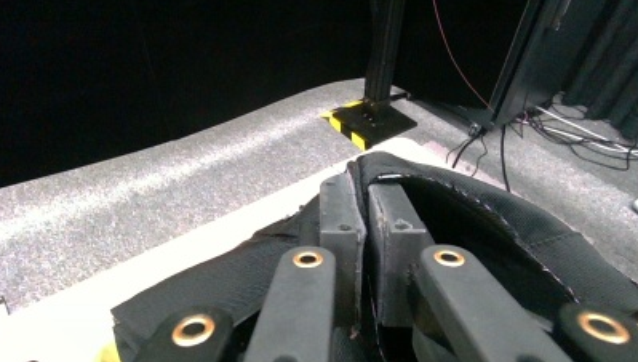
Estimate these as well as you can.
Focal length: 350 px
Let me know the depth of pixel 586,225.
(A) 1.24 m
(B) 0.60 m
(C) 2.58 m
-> (A)
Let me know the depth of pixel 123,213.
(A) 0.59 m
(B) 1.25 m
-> (B)
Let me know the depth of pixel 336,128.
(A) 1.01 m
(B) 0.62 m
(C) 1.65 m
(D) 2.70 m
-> (C)
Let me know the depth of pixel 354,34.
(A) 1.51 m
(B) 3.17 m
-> (A)
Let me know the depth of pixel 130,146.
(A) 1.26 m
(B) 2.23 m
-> (A)
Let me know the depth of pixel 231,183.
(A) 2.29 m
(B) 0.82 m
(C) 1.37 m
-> (C)
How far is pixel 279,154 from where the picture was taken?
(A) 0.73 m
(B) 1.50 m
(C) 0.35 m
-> (B)
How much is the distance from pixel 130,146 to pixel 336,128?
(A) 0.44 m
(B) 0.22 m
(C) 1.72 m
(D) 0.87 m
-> (D)
